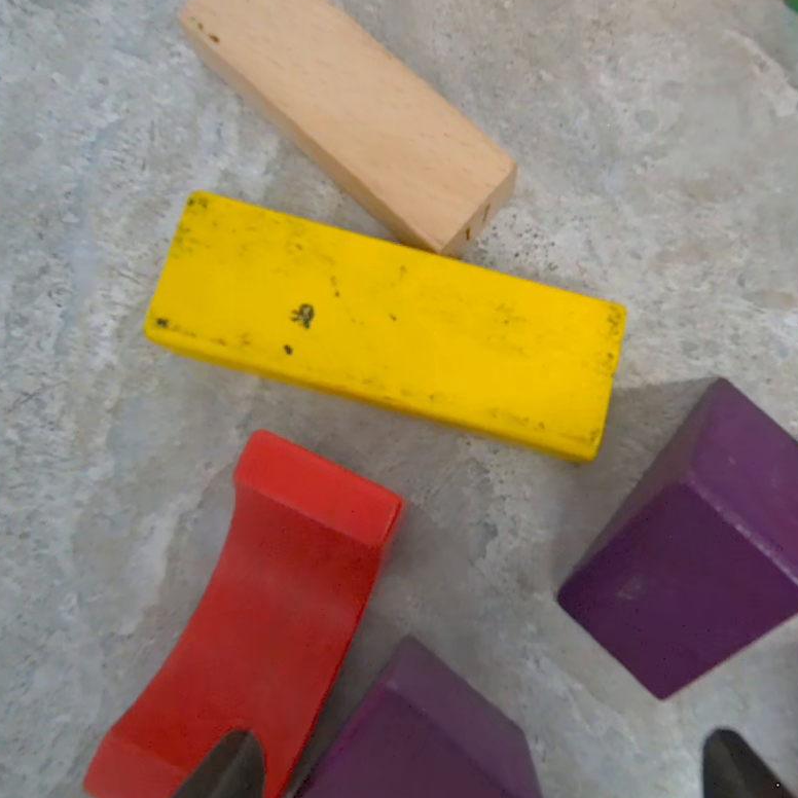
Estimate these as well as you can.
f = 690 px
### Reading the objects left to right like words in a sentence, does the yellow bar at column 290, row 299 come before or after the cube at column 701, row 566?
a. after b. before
b

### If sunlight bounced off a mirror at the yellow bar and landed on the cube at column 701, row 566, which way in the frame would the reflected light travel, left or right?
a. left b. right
b

